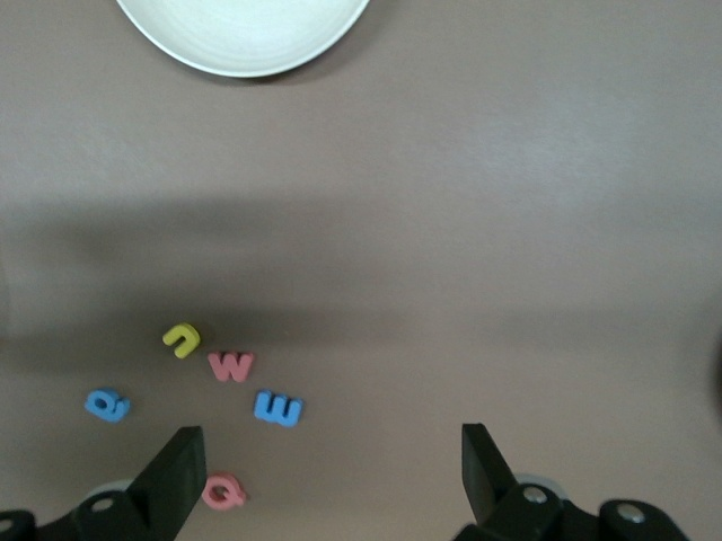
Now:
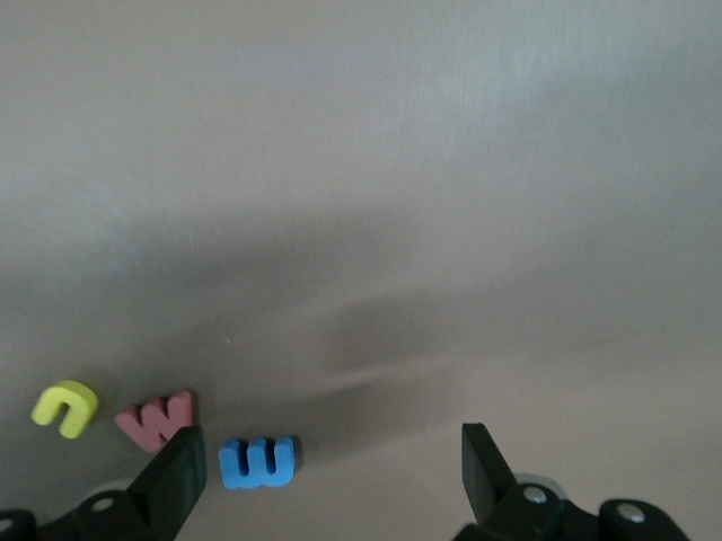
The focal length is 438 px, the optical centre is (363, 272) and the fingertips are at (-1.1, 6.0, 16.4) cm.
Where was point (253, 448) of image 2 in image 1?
[279, 398]
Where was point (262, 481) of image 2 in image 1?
[277, 420]
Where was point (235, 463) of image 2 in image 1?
[265, 404]
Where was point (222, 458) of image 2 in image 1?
[259, 398]
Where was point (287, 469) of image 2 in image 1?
[294, 417]
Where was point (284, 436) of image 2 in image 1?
[298, 398]
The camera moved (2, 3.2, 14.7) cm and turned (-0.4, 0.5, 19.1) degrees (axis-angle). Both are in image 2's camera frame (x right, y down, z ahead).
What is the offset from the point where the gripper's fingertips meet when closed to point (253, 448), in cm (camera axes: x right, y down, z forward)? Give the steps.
Same point in image 1: (279, 398)
Lens distortion: small
With the camera's turn undone = (279, 398) rotated by (0.4, -0.5, -19.1) degrees = (321, 416)
Shift in x = 321 - 253 = 68 px
Pixels from centre = 321 - 363 = -42 px
Depth = (focal length × move right - pixels from centre × move ahead) / shift = (438 × 2 - (-42) × 14.7) / 68 = (876 - (-617.4)) / 68 = 1493.4 / 68 = 22.0 cm
Right of the camera = (x - centre x) × depth / focal length = (253 - 363) × 22.0 / 438 = -5.5 cm
Down from the camera = (y - centre y) × depth / focal length = (448 - 272) × 22.0 / 438 = 8.8 cm
From the fingertips = (right, down, depth) - fingertips = (-5.5, 8.8, 22.0) - (-1.1, 6.0, 16.4) = (-4.4, 2.8, 5.6) cm
Between the fingers? no
